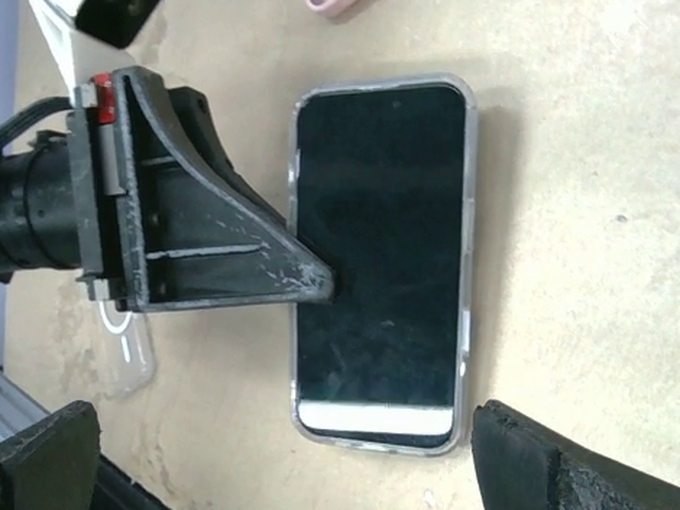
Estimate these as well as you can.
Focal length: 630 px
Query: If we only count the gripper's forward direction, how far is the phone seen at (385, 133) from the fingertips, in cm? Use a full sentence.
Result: Ignoring sideways offset, the phone seen at (385, 133) is ahead of the fingertips along the approach axis by 16.2 cm.
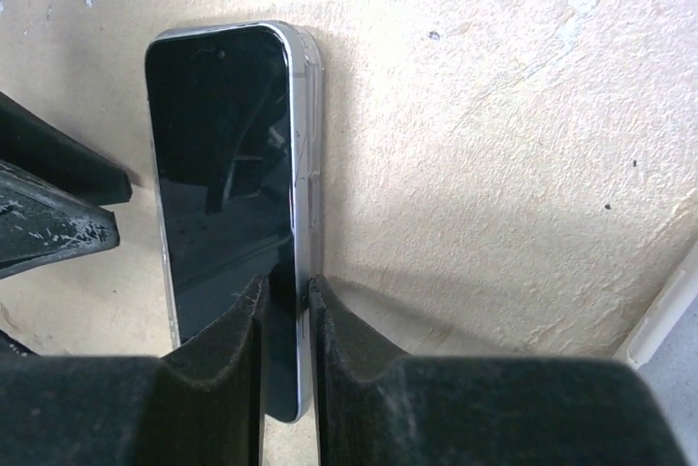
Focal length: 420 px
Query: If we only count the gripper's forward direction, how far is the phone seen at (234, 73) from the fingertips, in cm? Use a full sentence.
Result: Ignoring sideways offset, the phone seen at (234, 73) is ahead of the fingertips along the approach axis by 4.4 cm.
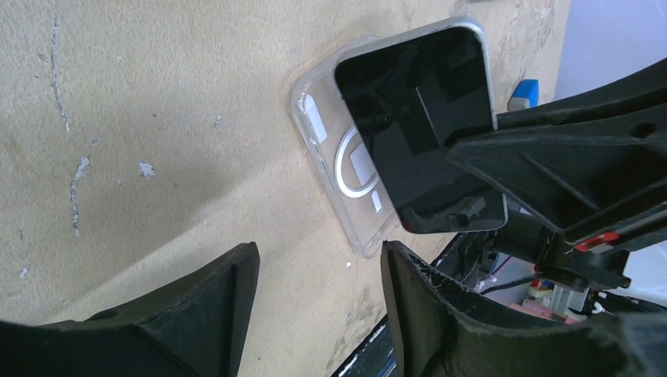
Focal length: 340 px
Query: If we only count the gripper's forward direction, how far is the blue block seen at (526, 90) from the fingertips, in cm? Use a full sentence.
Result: Ignoring sideways offset, the blue block seen at (526, 90) is ahead of the fingertips along the approach axis by 29.3 cm.
